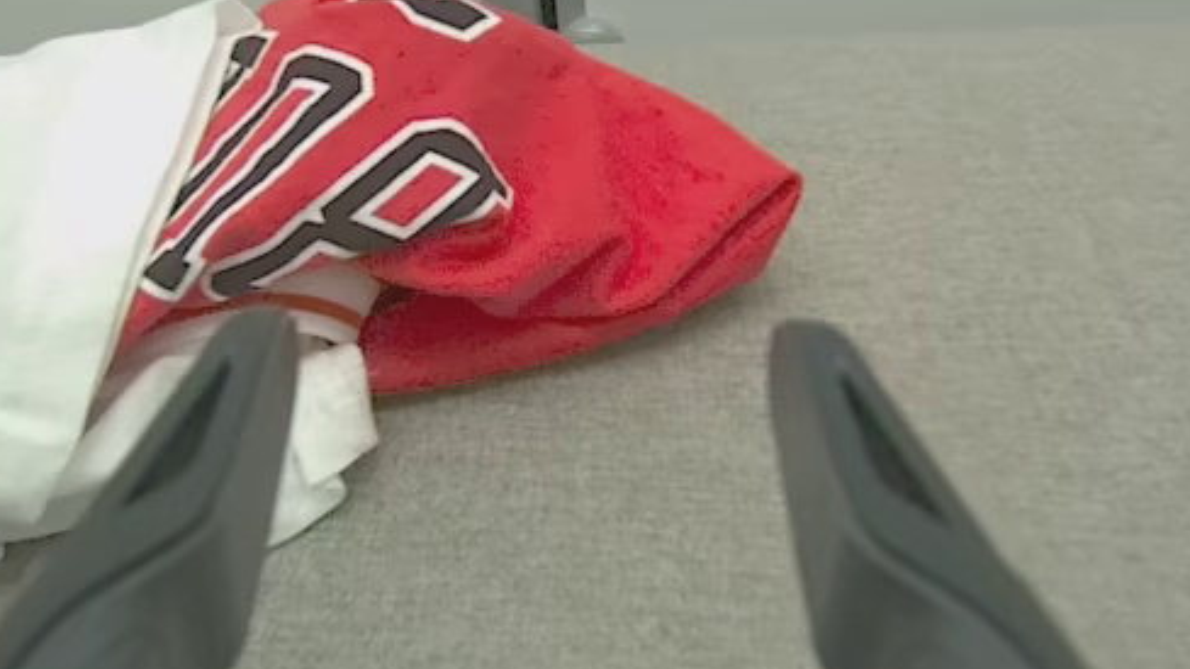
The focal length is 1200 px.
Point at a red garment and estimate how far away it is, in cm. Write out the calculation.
Position in the image: (439, 154)
Edges: (210, 129), (681, 315)
Apparent span = √((681 − 210)² + (315 − 129)²) = 506 px
Actual span ≈ 10.5 cm
Depth = focal length × actual span / apparent span = 1200 × 10.5 / 506 = 24.9 cm
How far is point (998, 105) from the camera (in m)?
0.360
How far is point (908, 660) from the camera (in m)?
0.078
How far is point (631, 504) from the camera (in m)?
0.232
